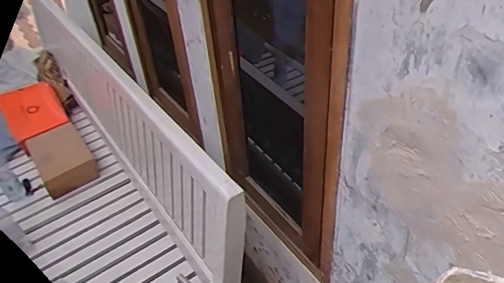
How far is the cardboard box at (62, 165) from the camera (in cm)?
170.3
